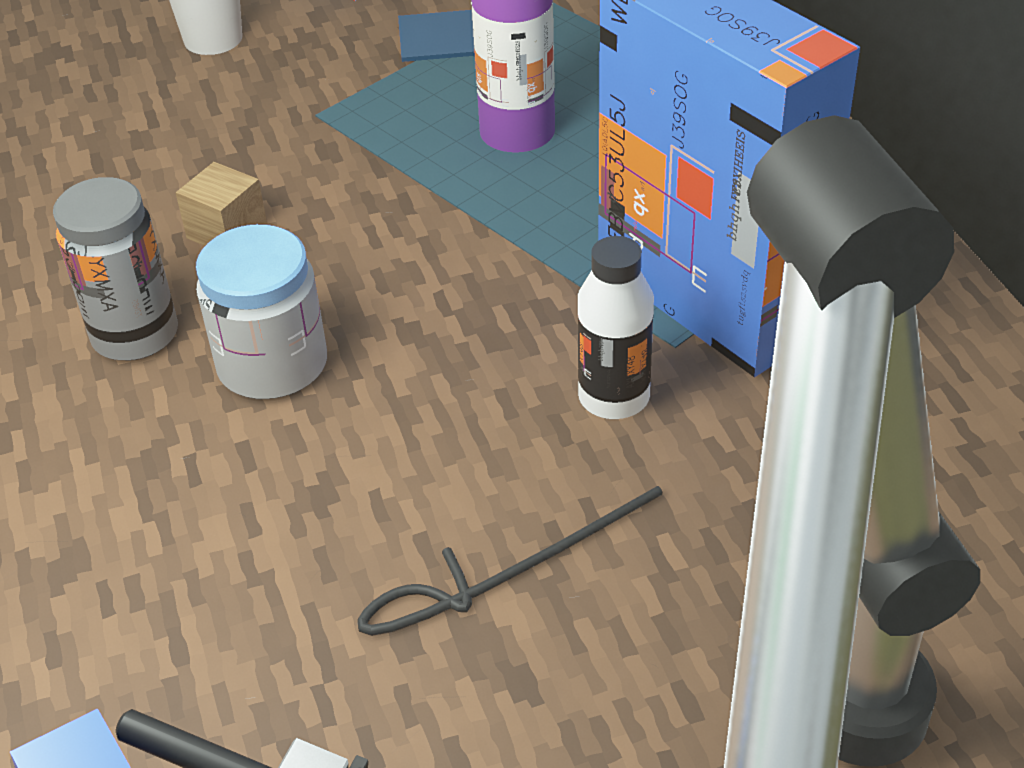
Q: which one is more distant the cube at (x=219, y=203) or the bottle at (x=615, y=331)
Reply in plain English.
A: The cube.
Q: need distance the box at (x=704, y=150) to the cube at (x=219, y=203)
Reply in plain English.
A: It's about 36.3 centimeters.
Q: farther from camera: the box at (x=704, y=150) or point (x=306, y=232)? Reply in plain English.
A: Looks like point (x=306, y=232).
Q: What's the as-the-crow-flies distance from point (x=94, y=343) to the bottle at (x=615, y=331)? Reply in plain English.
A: It's about 35.9 centimeters.
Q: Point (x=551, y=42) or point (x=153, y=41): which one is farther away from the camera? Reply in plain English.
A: Point (x=153, y=41) is the farther one.
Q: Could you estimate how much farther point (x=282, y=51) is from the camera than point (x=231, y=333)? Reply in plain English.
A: Roughly 34.3 centimeters.
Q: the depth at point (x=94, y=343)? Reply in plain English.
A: The camera is 101.0 centimeters from point (x=94, y=343).
